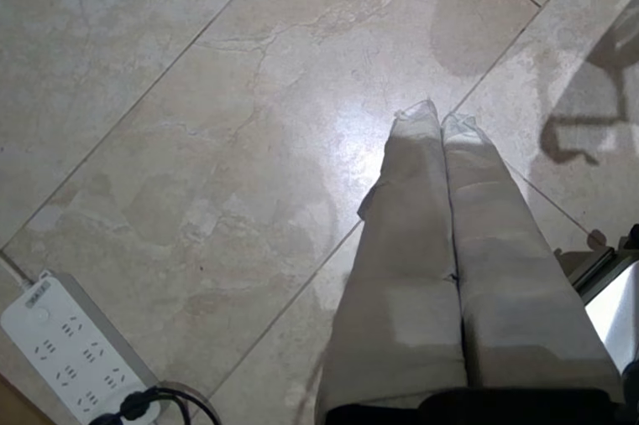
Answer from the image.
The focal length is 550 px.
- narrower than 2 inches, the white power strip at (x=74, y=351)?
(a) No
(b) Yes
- a
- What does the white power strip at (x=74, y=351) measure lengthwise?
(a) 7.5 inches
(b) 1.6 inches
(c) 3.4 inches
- a
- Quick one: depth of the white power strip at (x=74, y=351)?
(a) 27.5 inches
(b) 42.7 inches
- a
